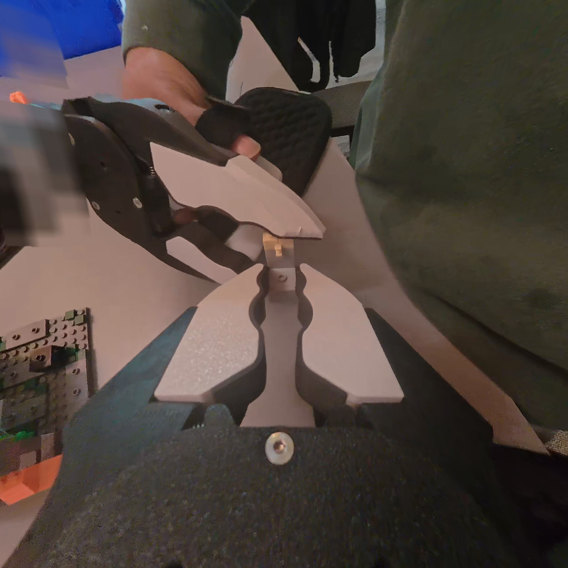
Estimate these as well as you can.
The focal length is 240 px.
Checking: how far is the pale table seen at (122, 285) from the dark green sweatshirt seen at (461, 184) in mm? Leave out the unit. 287
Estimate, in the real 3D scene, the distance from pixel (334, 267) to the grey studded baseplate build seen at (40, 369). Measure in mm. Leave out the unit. 253
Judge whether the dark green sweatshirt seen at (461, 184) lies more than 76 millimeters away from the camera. Yes
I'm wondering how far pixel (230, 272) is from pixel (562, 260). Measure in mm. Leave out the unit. 178
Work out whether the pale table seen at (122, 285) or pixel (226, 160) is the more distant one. pale table seen at (122, 285)
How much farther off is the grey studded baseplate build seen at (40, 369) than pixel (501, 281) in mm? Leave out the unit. 37
